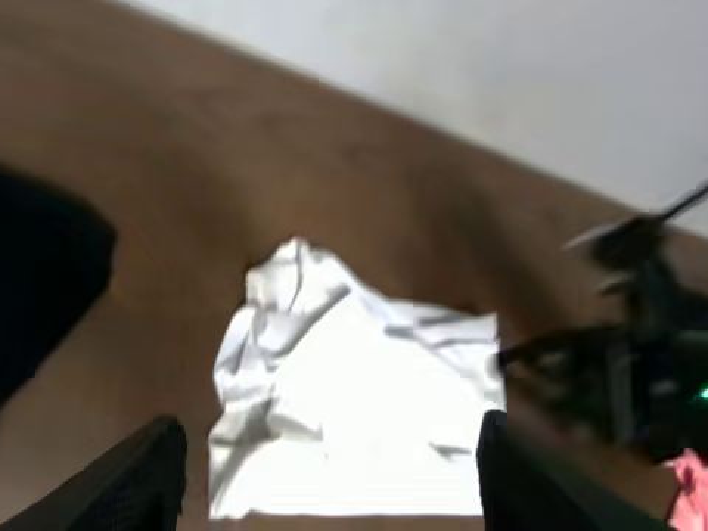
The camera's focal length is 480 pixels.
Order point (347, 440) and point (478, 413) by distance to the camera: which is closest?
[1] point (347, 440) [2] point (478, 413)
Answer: 1
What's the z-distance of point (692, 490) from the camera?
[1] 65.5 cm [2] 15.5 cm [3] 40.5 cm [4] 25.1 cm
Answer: 1
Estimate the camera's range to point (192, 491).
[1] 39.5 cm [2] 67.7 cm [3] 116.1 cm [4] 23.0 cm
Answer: 1
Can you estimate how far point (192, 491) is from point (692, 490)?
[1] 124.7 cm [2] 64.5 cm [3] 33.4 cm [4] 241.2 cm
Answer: 2
